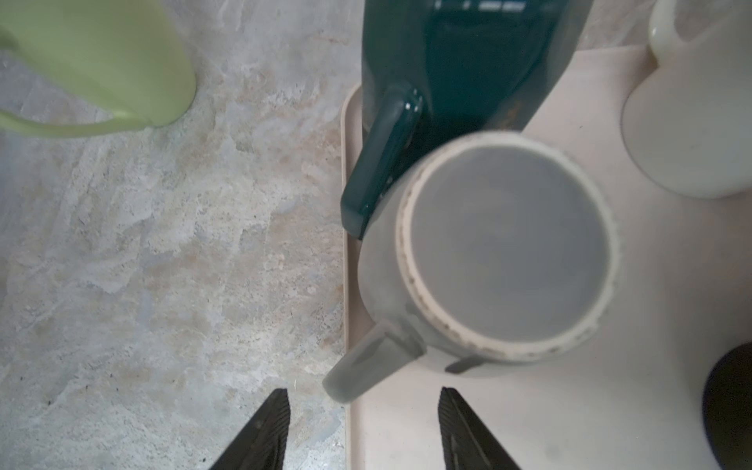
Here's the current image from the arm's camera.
Figure out if the end effector must move up or down in its own image frame to point at the mug at (489, 261).
Answer: up
Relative to the claw's center line in the wrist camera, how far up or down is the beige tray at (601, 408), in millimetres? Digits only. Positive means down.
Answer: +55
In the left-right direction, how far is the mug at (489, 261) from the fingers, in millimetres? Digits only. Use signs: + is right.
Answer: +31
How far forward of the tool tip is the beige tray at (601, 408), along the tool axis, in millimetres? Digits only.
Answer: 35
In which direction and by how much should the end effector translate sideways to align with the beige tray at (601, 408), in millimetres? Digits only. Use signs: + is right.
Answer: +135
